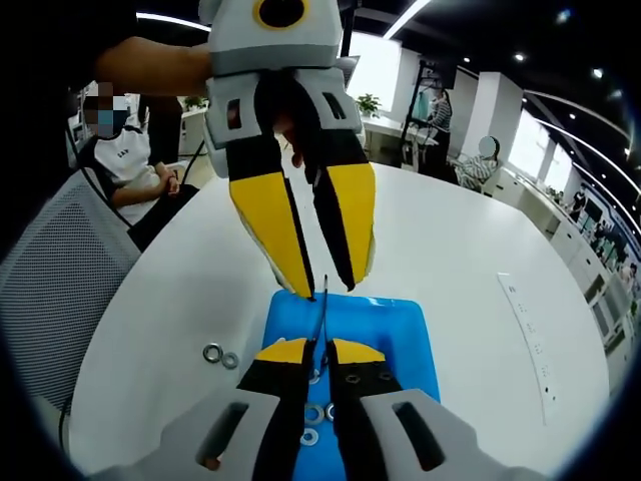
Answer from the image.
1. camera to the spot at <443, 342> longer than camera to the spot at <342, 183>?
yes
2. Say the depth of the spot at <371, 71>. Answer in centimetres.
~286.8 cm
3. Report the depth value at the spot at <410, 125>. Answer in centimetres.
~173.0 cm
